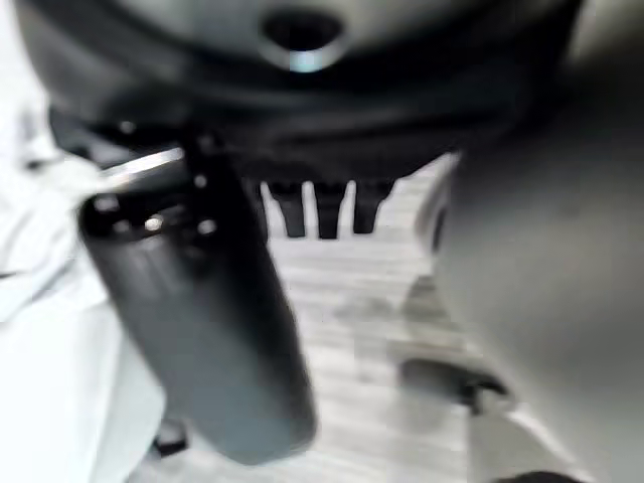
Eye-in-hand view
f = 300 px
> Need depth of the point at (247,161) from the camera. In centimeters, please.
7.0 centimeters
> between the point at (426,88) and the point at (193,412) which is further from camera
the point at (193,412)
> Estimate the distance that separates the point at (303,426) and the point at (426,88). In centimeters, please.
10.3 centimeters
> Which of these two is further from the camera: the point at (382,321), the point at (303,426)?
the point at (382,321)
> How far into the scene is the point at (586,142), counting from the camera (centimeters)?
8.4 centimeters
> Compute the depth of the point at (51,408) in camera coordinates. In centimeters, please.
36.3 centimeters
